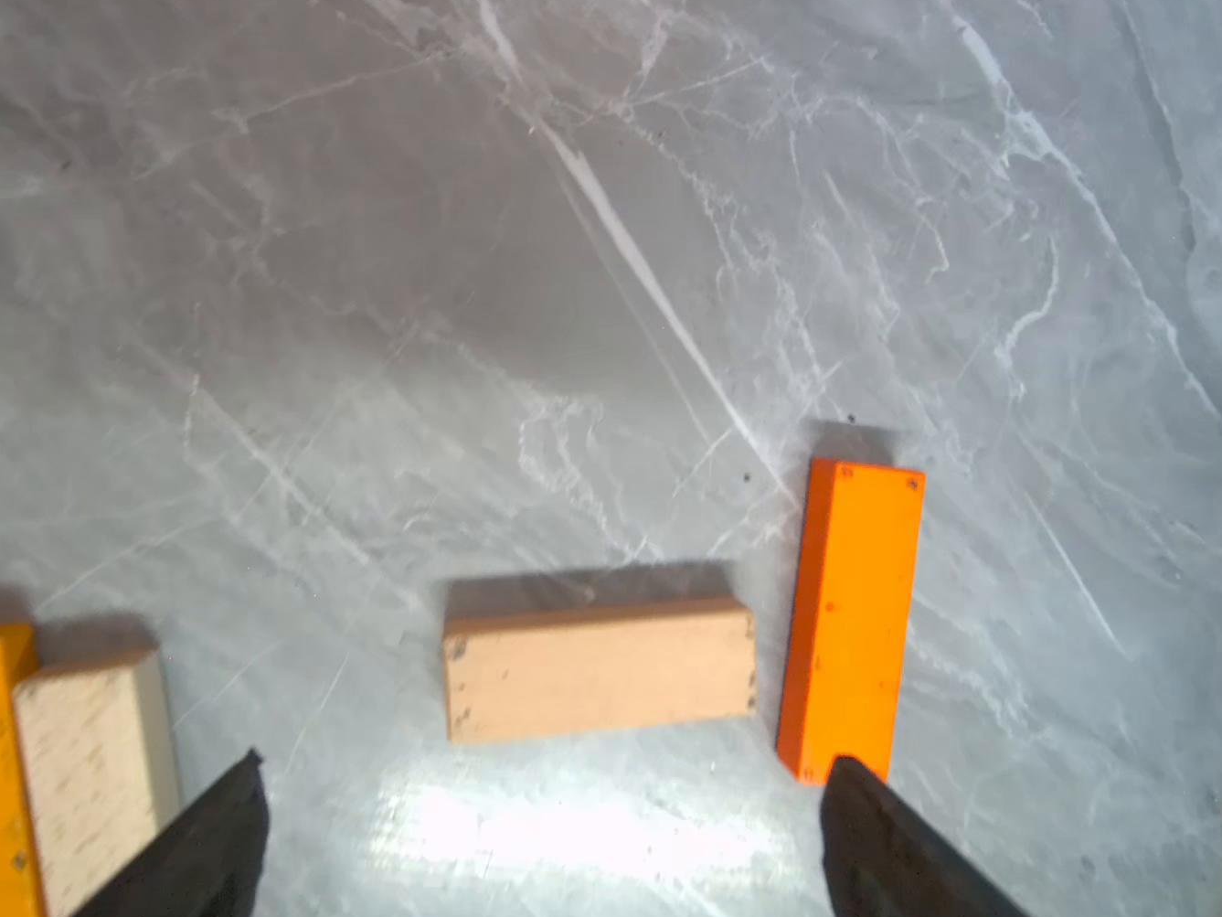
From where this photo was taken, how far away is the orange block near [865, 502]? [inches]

7 inches.

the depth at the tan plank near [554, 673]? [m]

0.17 metres.

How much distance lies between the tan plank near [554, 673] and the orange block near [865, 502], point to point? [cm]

10 centimetres.

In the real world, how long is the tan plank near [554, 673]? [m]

0.09 metres.

